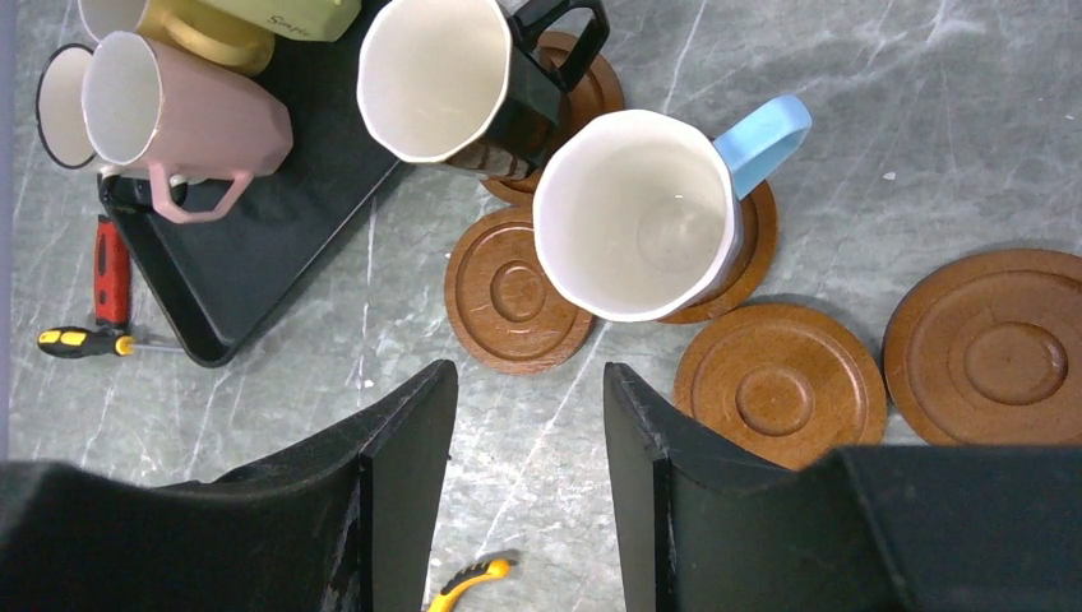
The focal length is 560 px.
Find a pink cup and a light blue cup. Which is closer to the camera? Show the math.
Pink cup: at (181, 120), depth ~ 34.8 cm
Light blue cup: at (643, 185), depth ~ 28.0 cm
Comparison: 28.0 < 34.8
Answer: light blue cup
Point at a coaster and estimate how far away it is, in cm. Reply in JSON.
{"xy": [778, 379], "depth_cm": 30.7}
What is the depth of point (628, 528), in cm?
9.8
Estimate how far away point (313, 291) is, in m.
0.444
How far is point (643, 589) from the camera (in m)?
0.086
